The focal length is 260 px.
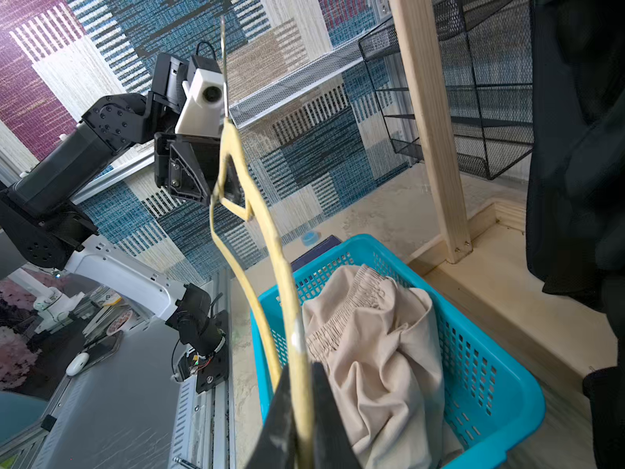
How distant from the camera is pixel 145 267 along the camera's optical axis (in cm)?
50.6

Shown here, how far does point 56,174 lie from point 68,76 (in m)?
0.39

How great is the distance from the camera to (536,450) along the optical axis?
11.22 inches

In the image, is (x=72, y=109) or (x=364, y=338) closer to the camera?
(x=364, y=338)

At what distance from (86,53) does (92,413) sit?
79.2 centimetres

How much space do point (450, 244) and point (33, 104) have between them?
3.151 feet

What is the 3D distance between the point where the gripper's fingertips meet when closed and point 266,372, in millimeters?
318

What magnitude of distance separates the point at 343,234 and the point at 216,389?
0.46 meters

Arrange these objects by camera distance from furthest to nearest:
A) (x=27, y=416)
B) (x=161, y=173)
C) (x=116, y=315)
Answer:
(x=27, y=416), (x=116, y=315), (x=161, y=173)

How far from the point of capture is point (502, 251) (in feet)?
1.57

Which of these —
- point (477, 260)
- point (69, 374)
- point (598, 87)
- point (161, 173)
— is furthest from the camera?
point (69, 374)

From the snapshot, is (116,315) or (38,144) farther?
(116,315)

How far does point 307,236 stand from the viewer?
80.0cm

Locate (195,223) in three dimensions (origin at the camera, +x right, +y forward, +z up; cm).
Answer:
(-37.1, 81.9, 3.2)

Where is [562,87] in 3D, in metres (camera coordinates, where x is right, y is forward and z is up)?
(0.226, 0.246, 0.124)

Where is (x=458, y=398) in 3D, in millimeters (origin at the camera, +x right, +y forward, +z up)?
(184, 341, -192)

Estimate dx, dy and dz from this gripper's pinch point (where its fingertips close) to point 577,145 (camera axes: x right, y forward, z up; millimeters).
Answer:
(185, 92, 107)

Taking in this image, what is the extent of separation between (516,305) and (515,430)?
0.750 ft

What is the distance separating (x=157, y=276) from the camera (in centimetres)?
51.1

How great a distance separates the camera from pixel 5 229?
1.263 ft

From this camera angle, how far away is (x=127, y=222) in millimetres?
759

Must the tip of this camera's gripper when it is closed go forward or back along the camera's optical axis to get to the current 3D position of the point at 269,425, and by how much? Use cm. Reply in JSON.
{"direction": "back", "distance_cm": 2.8}

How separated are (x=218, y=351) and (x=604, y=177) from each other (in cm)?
64.2

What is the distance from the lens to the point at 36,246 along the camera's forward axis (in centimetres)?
40.2

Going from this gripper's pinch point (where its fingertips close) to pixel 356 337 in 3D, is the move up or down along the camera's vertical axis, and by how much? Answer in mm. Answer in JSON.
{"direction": "down", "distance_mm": 71}

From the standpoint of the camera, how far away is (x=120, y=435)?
534 millimetres
